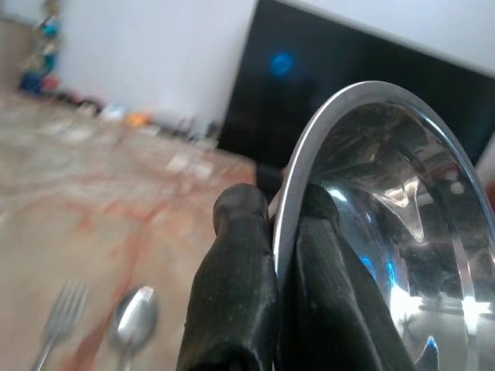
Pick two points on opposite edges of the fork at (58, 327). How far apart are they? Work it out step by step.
Actual size ~ 2.3 cm
Endpoints: (46, 322), (70, 333)
Apparent size = sqrt((70 - 46)**2 + (333 - 322)**2) = 26 px
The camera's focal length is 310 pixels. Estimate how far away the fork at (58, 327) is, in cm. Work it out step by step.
Distance from the camera = focal length * actual size / apparent size = 310 * 2.3 / 26 = 27.4 cm
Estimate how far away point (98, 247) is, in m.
0.362
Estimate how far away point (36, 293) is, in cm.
27.8
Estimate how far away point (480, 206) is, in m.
0.152
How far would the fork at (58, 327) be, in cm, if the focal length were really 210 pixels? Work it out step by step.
Distance from the camera = focal length * actual size / apparent size = 210 * 2.3 / 26 = 18.6 cm
